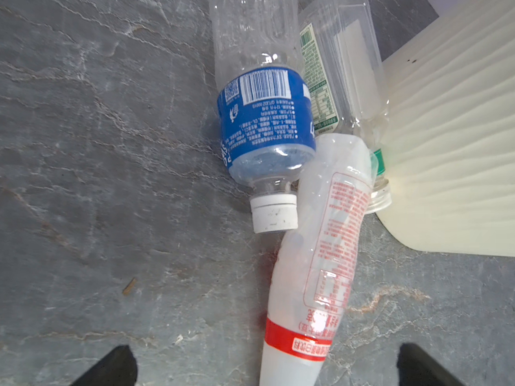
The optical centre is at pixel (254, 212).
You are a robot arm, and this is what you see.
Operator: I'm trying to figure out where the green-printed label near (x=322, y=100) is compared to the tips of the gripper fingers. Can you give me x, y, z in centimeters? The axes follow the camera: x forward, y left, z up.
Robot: (12.1, -5.0, 13.4)
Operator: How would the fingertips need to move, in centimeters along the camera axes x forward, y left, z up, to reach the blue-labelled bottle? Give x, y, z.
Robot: (6.1, -0.3, 11.3)
